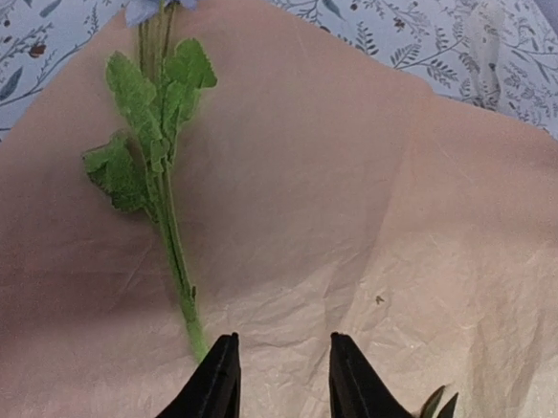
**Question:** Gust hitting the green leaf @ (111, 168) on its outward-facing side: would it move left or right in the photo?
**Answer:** right

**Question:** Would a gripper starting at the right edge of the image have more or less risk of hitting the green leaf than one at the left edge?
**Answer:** less

